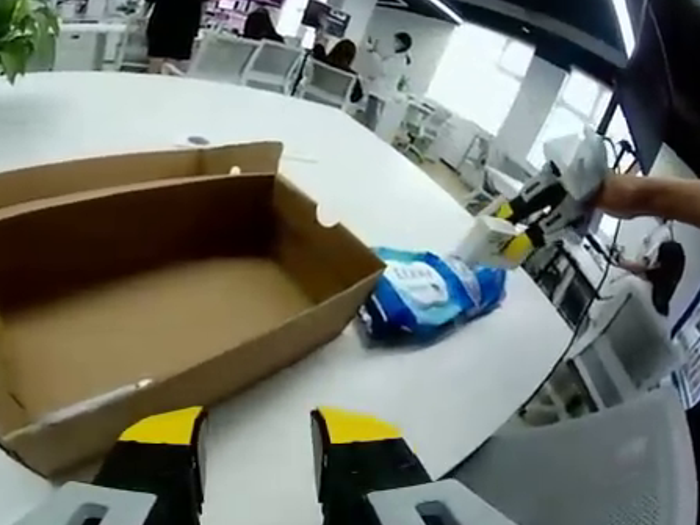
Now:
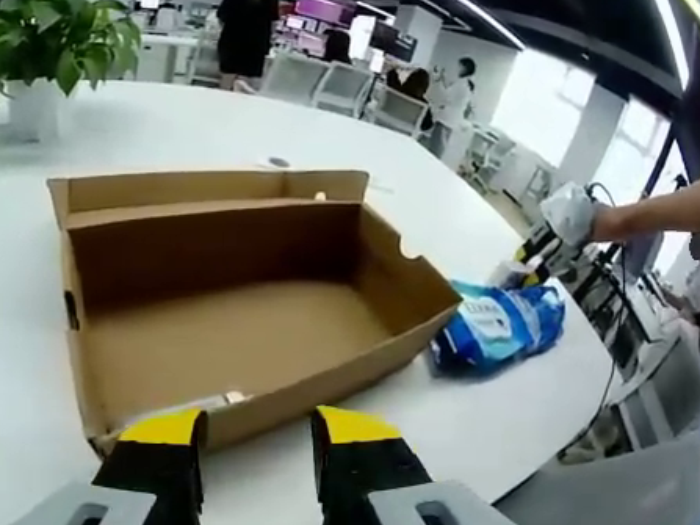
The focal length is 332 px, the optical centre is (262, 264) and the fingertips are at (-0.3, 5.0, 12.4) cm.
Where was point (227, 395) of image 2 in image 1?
[139, 382]
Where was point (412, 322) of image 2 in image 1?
[333, 290]
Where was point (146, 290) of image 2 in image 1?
[58, 282]
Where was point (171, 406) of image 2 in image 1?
[88, 399]
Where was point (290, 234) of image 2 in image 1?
[204, 211]
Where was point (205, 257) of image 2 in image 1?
[115, 242]
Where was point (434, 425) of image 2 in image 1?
[373, 397]
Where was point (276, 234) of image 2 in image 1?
[190, 212]
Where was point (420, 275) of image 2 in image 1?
[338, 242]
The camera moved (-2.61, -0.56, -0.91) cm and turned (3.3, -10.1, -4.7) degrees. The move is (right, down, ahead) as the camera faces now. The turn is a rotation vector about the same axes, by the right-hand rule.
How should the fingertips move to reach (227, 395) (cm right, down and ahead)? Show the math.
In image 1: (139, 382)
Lens distortion: too large to triangulate
Depth ≈ 20.9 cm
Right of the camera ≈ -2.4 cm
Down from the camera ≈ 8.7 cm
From the fingertips = (right, down, depth) − fingertips = (-2.4, 8.7, 20.9) − (-0.3, 5.0, 12.4) = (-2.1, 3.7, 8.5) cm
Between the fingers? no
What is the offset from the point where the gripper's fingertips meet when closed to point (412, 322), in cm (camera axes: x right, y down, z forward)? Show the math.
In image 1: (333, 290)
Lens distortion: too large to triangulate
Depth ≈ 29.8 cm
Right of the camera ≈ 14.7 cm
Down from the camera ≈ 5.6 cm
From the fingertips = (right, down, depth) − fingertips = (14.7, 5.6, 29.8) − (-0.3, 5.0, 12.4) = (15.0, 0.6, 17.4) cm
Between the fingers? no
